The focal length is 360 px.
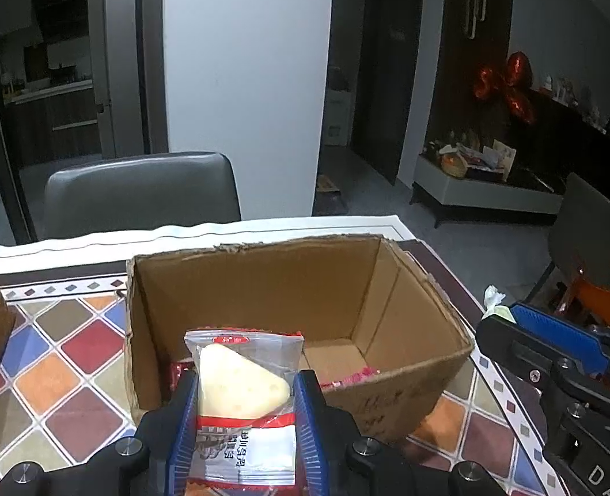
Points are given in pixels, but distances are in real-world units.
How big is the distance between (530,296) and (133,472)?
1827 mm

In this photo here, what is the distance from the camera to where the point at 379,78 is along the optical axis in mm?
2928

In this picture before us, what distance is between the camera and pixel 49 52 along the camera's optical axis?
238.0 cm

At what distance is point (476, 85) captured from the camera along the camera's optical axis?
2172 mm

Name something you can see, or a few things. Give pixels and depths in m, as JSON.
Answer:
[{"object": "white pastry packet", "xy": [242, 389], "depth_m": 0.107}, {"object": "open cardboard box", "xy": [418, 314], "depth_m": 0.293}, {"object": "tiled table", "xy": [67, 406], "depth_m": 0.278}]

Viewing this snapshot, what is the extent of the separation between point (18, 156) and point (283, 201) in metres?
2.81

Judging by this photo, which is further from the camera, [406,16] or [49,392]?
[406,16]

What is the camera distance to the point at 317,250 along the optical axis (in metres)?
0.32

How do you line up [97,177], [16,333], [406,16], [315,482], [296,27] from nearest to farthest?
[315,482] < [16,333] < [97,177] < [296,27] < [406,16]

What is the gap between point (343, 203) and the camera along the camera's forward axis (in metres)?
1.87

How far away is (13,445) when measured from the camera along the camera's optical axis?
222mm

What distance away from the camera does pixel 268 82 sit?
1.20 metres

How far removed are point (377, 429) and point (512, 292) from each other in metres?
2.01

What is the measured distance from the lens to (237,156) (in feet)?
4.36

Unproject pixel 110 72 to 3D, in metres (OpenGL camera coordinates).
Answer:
(-0.744, 0.746, -1.156)

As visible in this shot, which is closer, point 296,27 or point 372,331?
point 372,331

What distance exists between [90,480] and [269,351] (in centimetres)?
7.3

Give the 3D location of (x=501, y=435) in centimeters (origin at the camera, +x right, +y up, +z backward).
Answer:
(23.7, -20.1, -32.1)
